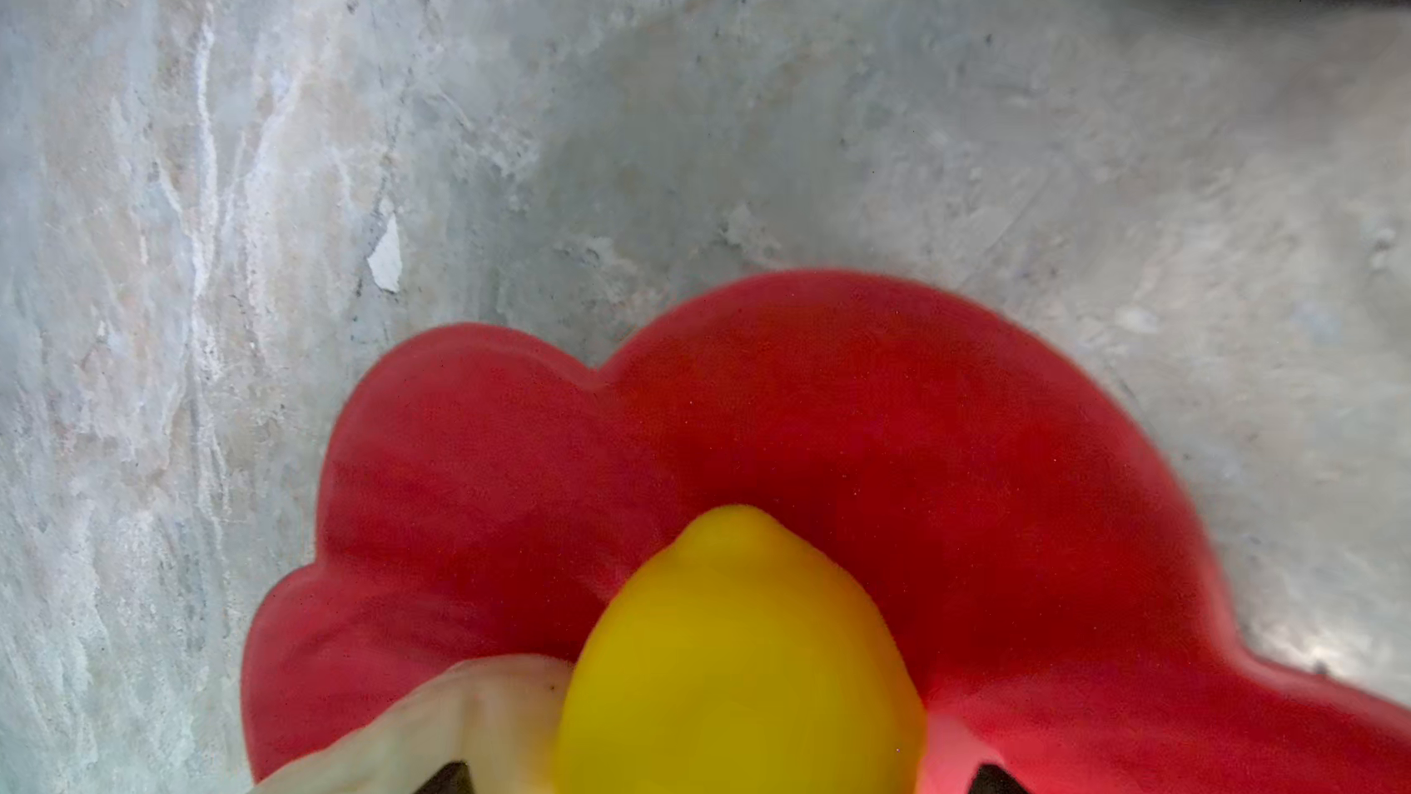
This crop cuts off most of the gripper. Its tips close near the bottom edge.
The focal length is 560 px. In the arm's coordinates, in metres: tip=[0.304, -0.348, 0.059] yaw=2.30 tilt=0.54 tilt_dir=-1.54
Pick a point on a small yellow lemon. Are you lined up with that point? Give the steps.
Small yellow lemon: pixel (743, 712)
Spot straight below the gripper: (713, 793)
Error right in the picture ≈ 0.009 m
Error up in the picture ≈ 0.019 m
Picture right, in the arm's axes = (cos(yaw), sin(yaw)) = (cos(2.30), sin(2.30)) = (-0.666, 0.746)
Picture up, in the arm's axes = (-sin(yaw), cos(yaw)) = (-0.746, -0.666)
Move = error right × picture right + error up × picture up = 0.009 × (-0.666, 0.746) + 0.019 × (-0.746, -0.666) = (-0.020, -0.006) m
Goal = tip + move = (0.304, -0.348) + (-0.020, -0.006) = (0.284, -0.354) m
Length of the move = √((-0.020)² + (-0.006)²) = 0.021 m
Lined up (within 0.02 m)? 0.021 ≥ 0.02, so no
